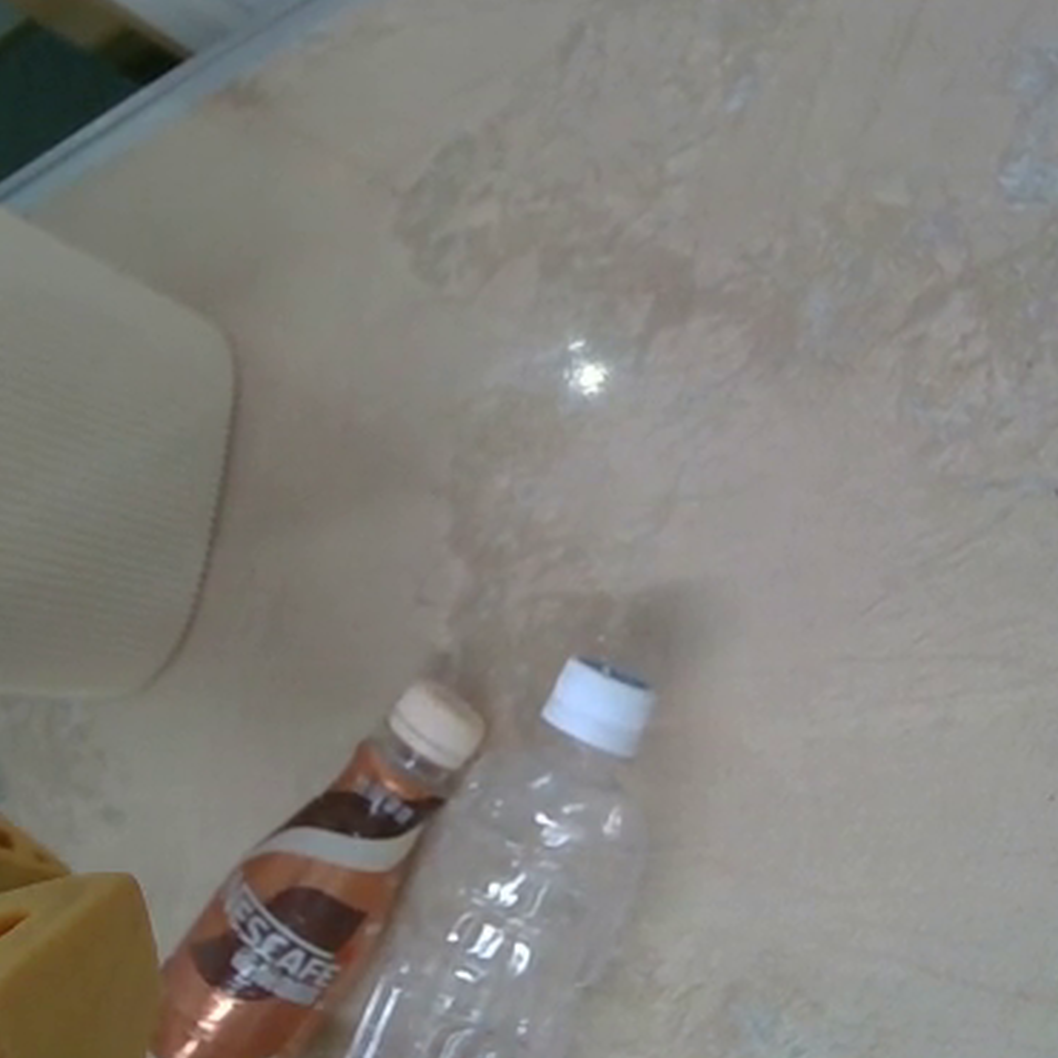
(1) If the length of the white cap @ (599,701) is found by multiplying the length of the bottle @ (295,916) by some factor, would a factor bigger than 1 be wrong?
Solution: yes
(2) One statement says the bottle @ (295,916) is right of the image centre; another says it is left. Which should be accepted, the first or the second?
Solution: the second
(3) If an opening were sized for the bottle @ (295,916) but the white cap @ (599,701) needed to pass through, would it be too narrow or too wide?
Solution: too wide
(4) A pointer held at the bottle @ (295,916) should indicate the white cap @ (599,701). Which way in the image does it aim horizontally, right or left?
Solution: right
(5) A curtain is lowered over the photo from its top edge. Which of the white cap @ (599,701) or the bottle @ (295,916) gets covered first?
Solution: the white cap
